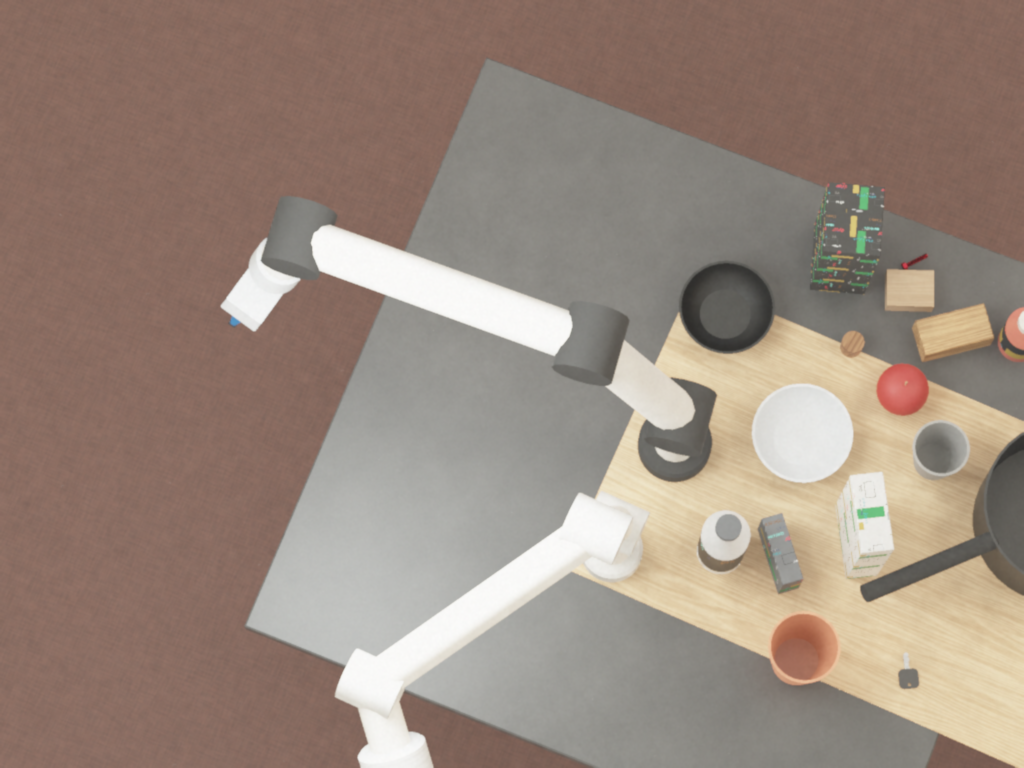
Tell me which of the block at <909, 290> and point <741, 96> is more distant from the lens.

Point <741, 96> sits farther back.

Tell me which of point <333, 317> and the key at <908, 675> is more distant from the lens.

Point <333, 317> sits farther back.

Distance of the box at <780, 553> from camera < 9 feet?

no

For this image, determine the depth of point <727, 416>. [feet]

Depth: 12.4 feet.

